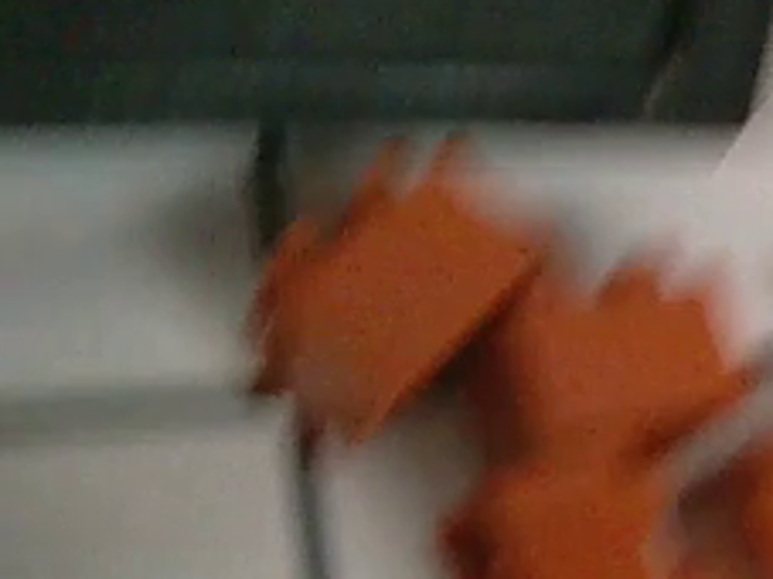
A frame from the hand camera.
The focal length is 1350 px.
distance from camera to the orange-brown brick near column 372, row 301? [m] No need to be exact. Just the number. 0.17
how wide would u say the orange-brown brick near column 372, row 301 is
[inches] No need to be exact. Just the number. 1
